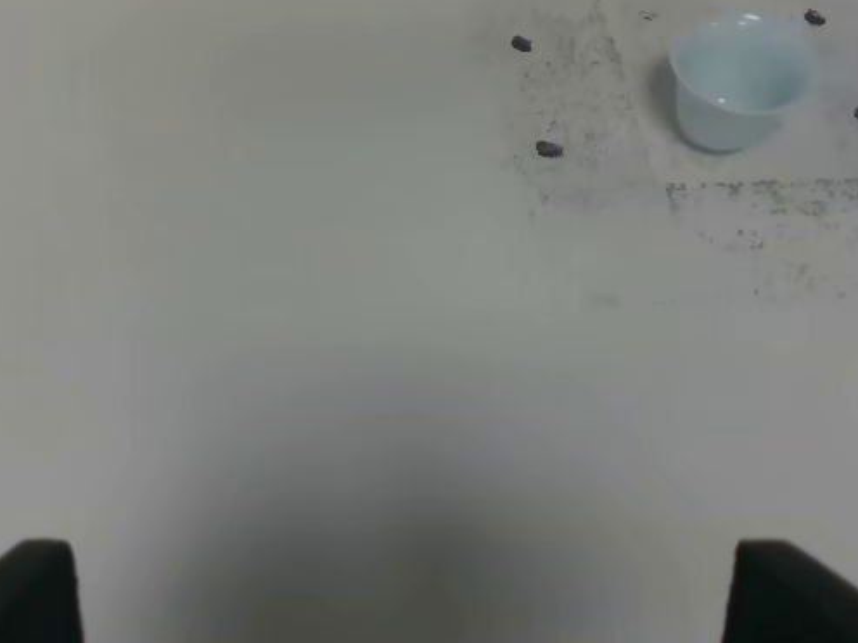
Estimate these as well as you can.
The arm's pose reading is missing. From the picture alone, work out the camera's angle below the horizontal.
57 deg.

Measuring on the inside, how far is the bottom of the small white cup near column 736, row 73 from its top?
0.03 meters.

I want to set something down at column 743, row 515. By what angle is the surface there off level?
0 deg.

